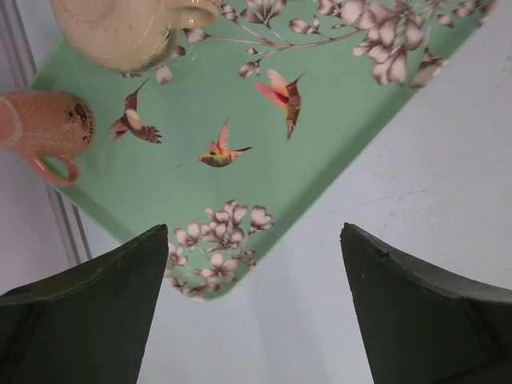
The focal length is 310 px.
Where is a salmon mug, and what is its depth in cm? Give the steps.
Location: (44, 123)
Opposite edges: (47, 90), (47, 181)
Apparent size = 181 - 90 = 91 px
Real size ≈ 8.7 cm
Distance from the camera = focal length * real size / apparent size = 310 * 8.7 / 91 = 29.6 cm
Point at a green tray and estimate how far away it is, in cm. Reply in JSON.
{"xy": [336, 120], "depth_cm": 32.0}
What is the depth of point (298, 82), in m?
0.316
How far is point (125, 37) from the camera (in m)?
0.245
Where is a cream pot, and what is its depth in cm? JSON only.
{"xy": [129, 27], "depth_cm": 24.2}
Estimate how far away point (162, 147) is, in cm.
34.0
